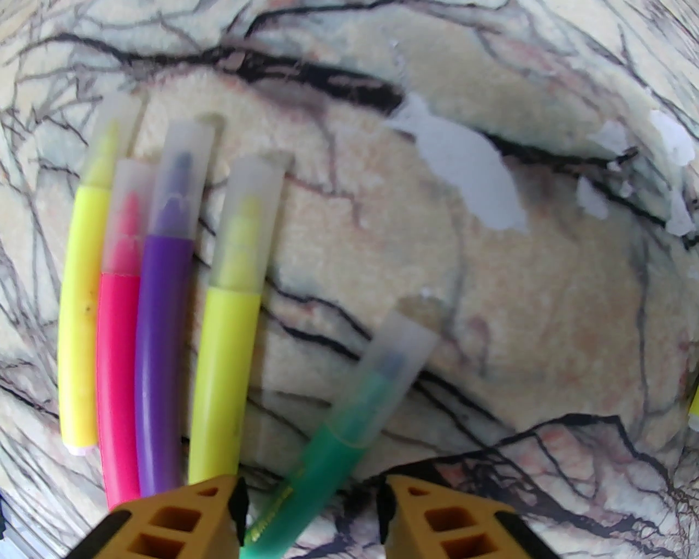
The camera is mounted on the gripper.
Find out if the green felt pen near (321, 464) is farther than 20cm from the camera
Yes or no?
No
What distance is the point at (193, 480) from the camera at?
9.5cm
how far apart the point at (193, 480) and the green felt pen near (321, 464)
4.0cm
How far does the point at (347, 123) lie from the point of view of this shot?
10.1cm
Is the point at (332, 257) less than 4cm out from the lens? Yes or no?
No
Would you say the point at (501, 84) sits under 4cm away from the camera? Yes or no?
No
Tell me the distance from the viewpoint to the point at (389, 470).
9.9cm
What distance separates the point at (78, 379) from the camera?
10.1cm
